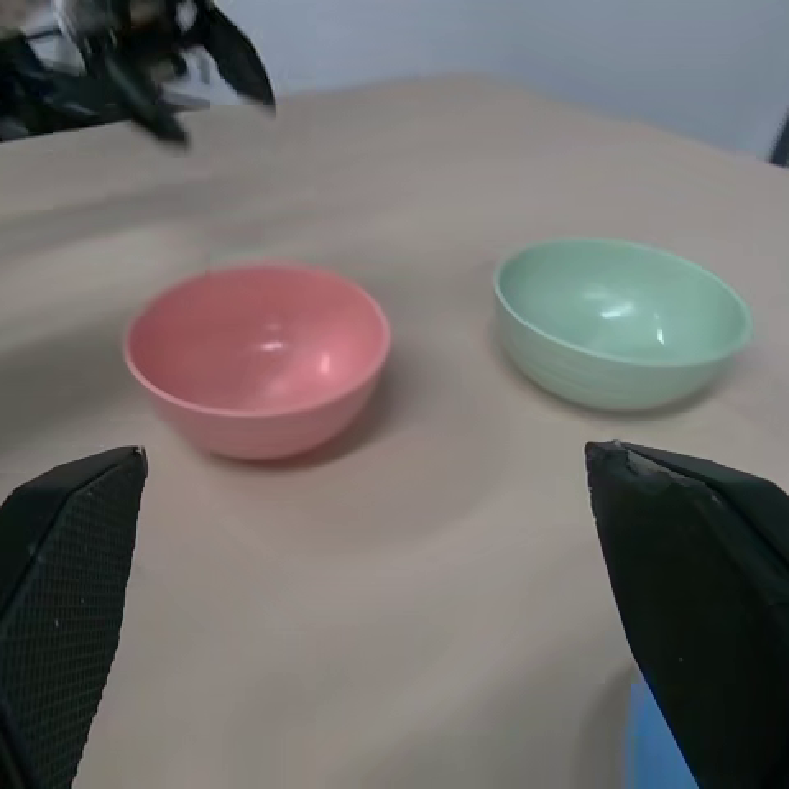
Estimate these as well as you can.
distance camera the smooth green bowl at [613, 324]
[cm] 40.9
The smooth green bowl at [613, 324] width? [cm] 13.2
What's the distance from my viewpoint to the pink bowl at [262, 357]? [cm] 37.4
